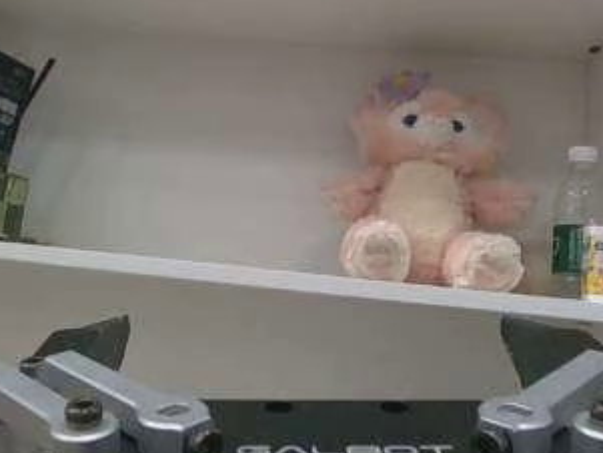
How far away does pixel (135,33) sit from the point where this was shot? Use inches. 42.9 inches.
How far away does pixel (273,297) sit from the point where this was shot? Use inches. 40.9 inches.
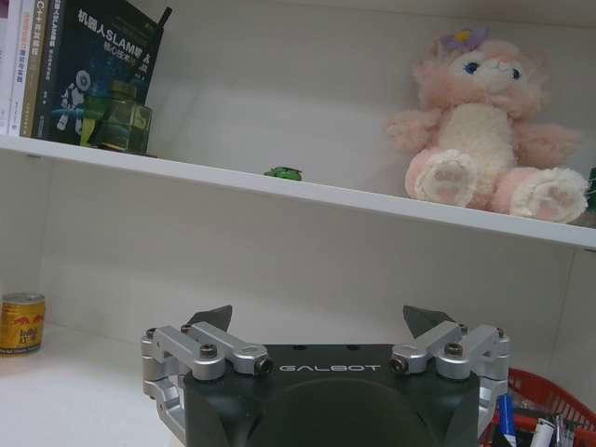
How far away does pixel (61,26) sit from the point where this was shot? Use inches. 20.1 inches.
How far away does pixel (26,58) sit from the point where this was shot? Use inches. 20.3 inches.
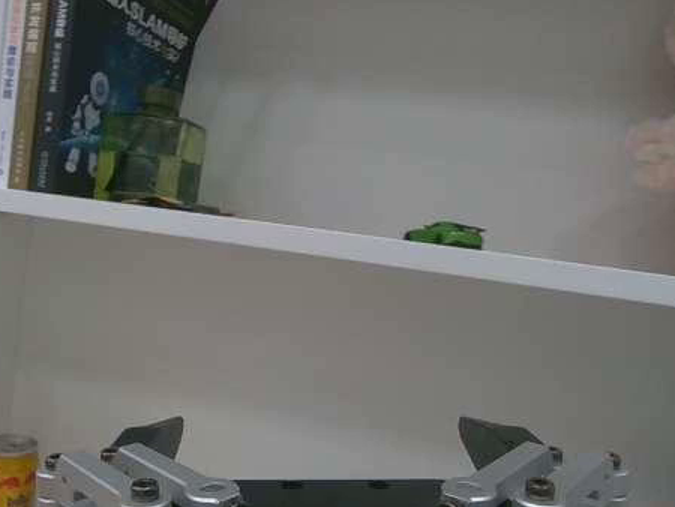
How far away does pixel (377,359) sit from the point where this was shot? Use inches. 25.0 inches.
How far away does pixel (483,348) sit from the point where this was shot? Use inches. 24.4 inches.
